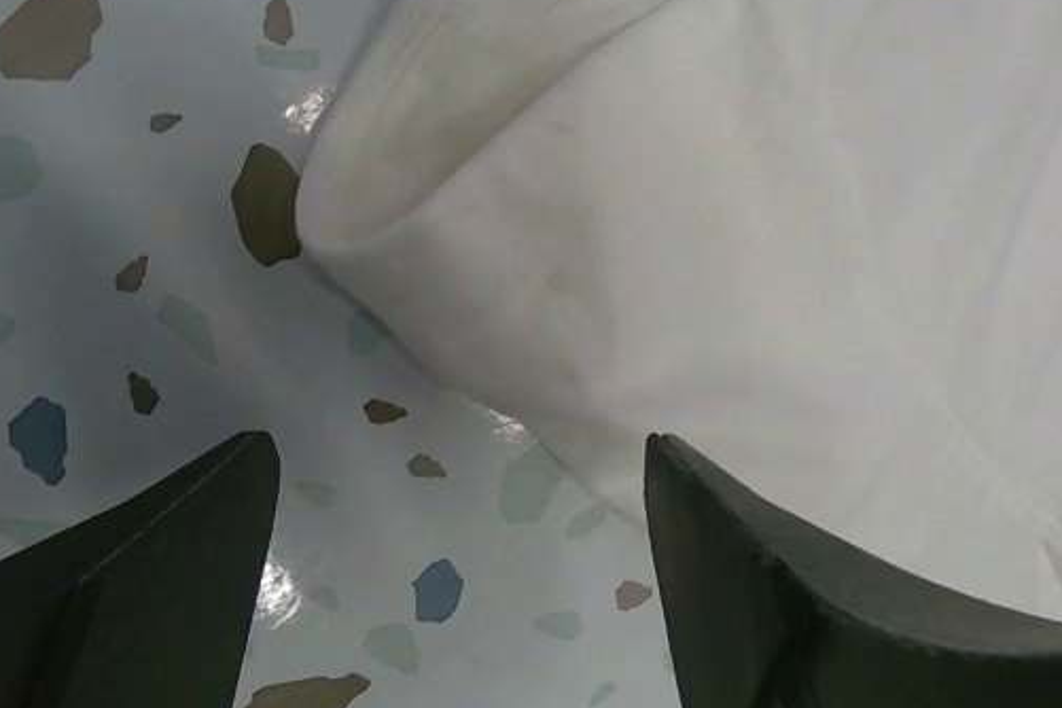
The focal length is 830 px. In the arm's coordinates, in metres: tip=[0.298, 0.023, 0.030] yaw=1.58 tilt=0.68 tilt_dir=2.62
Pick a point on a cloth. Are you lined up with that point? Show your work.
Cloth: pixel (740, 138)
Where the gripper would land if lowered vertically: (419, 407)
Error right in the image ≈ 0.070 m
Error up in the image ≈ 0.052 m
Image right, in the arm's axes = (cos(yaw), sin(yaw)) = (cos(1.58), sin(1.58)) = (-0.009, 1.000)
Image up, in the arm's axes = (-sin(yaw), cos(yaw)) = (-1.000, -0.009)
Move = error right × image right + error up × image up = 0.070 × (-0.009, 1.000) + 0.052 × (-1.000, -0.009) = (-0.053, 0.070) m
Target = tip + move = (0.298, 0.023) + (-0.053, 0.070) = (0.245, 0.093) m
Length of the move = √((-0.053)² + 0.070²) = 0.088 m
Lined up (within 0.02 m)? 0.088 ≥ 0.02, so no
